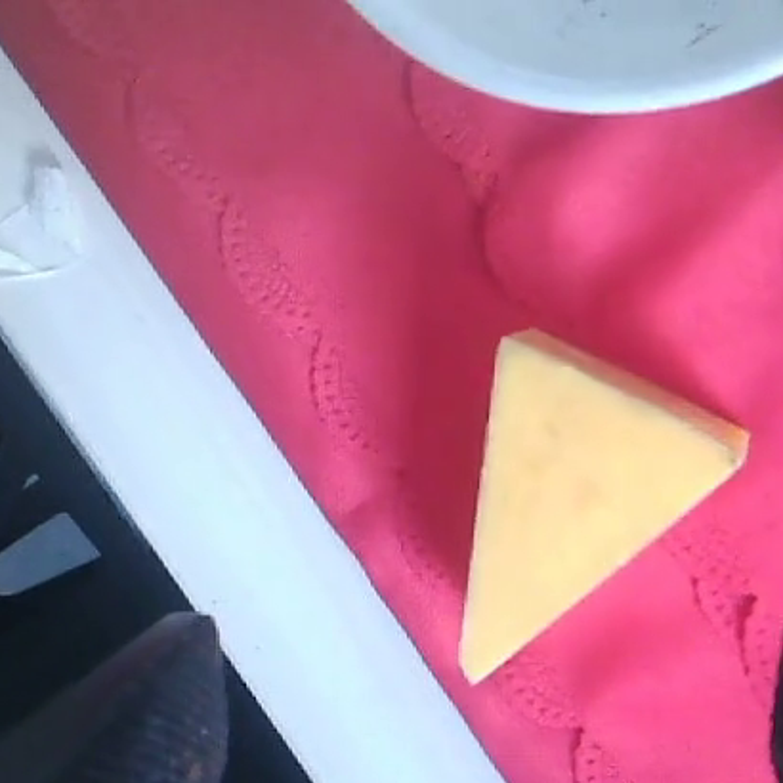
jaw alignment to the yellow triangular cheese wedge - right: 18 millimeters, up: 6 millimeters
